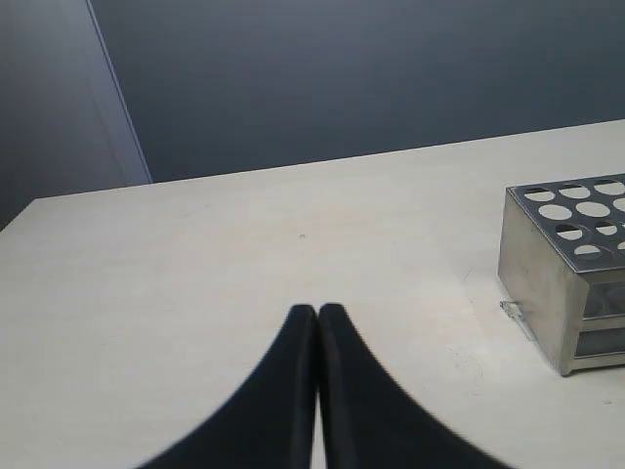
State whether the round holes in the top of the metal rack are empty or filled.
empty

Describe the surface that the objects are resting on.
They rest on a plain, pale, flat tabletop.

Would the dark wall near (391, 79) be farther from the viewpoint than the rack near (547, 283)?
Yes

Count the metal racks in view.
one

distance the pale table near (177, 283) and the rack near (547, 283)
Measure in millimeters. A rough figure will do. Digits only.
338

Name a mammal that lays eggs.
The platypus is a mammal that lays eggs.

